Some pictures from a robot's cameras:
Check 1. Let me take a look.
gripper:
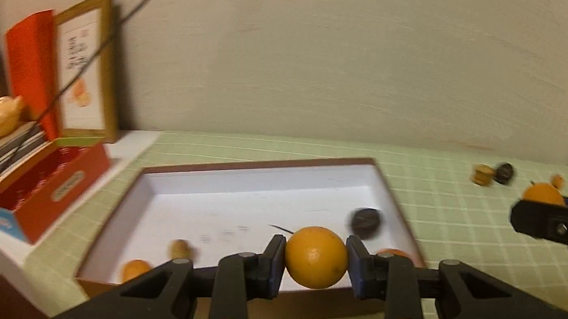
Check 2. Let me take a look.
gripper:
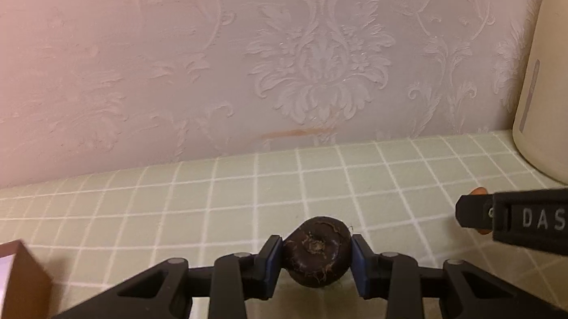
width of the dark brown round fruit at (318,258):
1.4 inches
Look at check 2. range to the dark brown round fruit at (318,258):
5.4 inches
